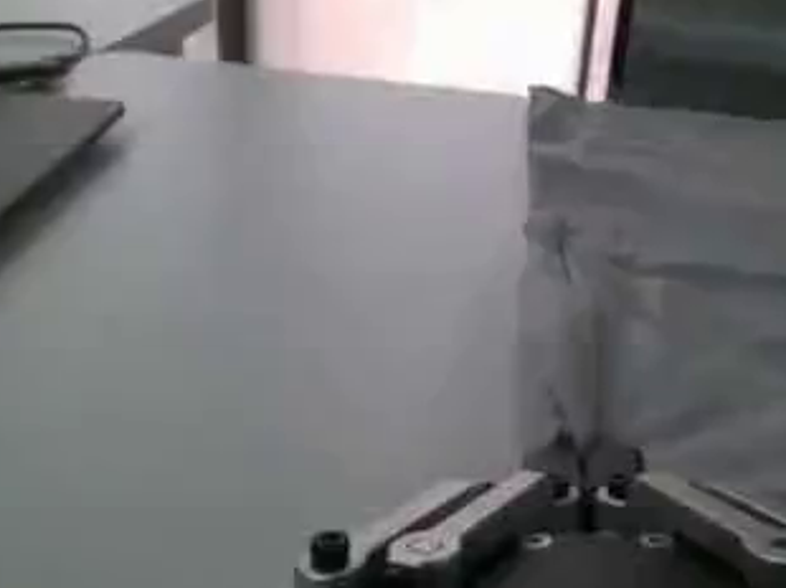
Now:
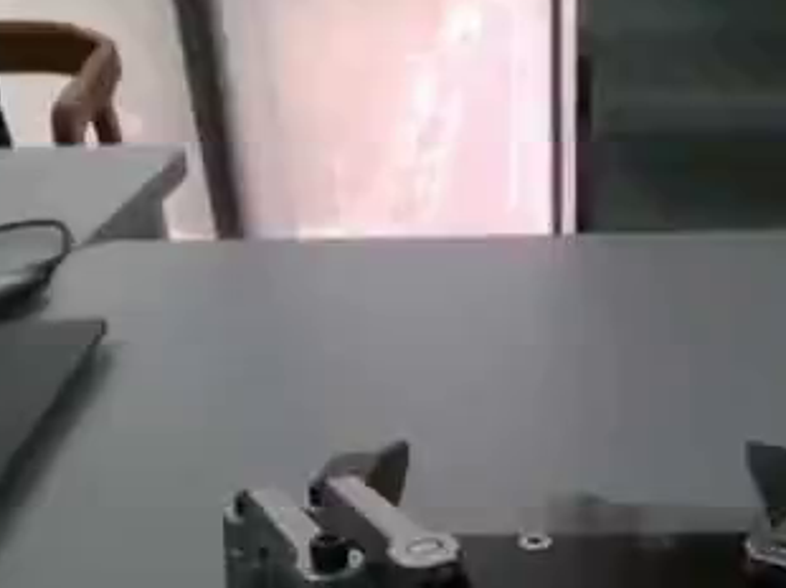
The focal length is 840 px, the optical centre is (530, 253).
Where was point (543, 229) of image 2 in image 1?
hidden
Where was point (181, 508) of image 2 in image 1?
[187, 269]
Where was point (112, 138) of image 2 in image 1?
hidden
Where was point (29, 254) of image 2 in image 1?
[44, 50]
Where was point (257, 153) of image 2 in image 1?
[275, 50]
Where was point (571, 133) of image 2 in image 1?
[604, 46]
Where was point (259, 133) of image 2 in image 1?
[280, 29]
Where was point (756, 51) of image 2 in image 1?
out of view
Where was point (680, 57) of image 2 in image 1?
out of view
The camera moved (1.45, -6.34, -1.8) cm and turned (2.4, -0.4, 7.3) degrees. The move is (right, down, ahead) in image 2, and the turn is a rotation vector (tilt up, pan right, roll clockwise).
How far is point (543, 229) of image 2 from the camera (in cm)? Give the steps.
Same point in image 1: hidden, so can't triangulate
Estimated depth ≈ 172.2 cm
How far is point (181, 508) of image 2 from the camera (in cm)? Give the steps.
Same point in image 1: (187, 269)
Lens distortion: small
With the camera's turn undone = (187, 269) rotated by (-2.4, 0.4, -7.3) degrees = (200, 347)
Parallax in y = 347 − 508 = -161 px
Pixels from centre = 347 − 253 = 94 px
Depth = (focal length × move down − pixels from centre × move ahead) / parallax = (840 × (-6.34) − 94 × (-1.8)) / (-161) = (-5325.6 − (-169.2)) / (-161) = -5156.4 / (-161) = 32.0 cm
